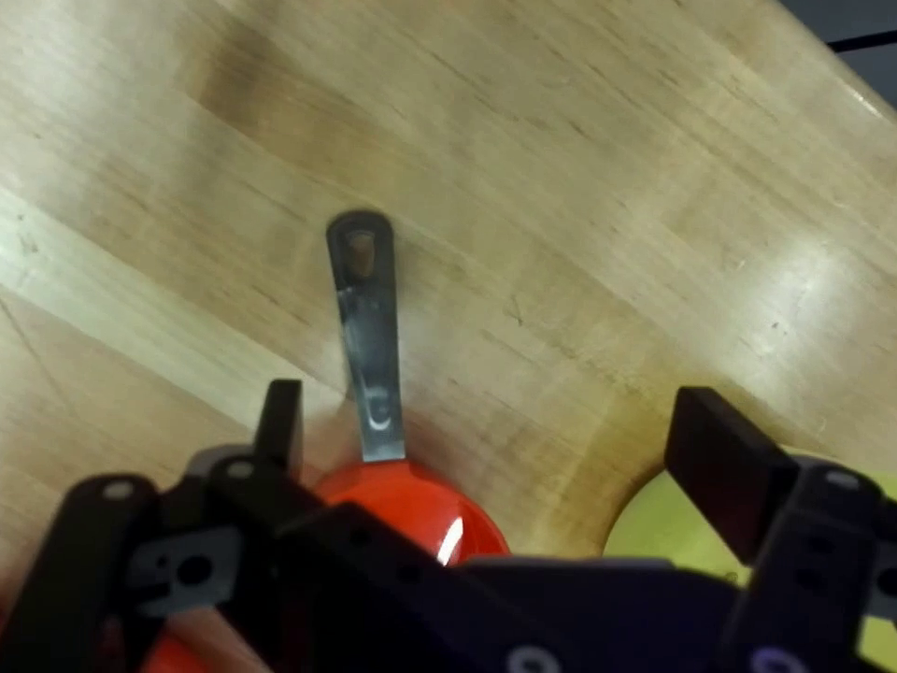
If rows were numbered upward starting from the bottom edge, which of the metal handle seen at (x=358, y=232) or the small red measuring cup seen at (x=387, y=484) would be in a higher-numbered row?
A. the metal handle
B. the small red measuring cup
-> A
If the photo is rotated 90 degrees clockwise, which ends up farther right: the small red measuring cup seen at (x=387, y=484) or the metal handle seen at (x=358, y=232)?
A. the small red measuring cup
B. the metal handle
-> B
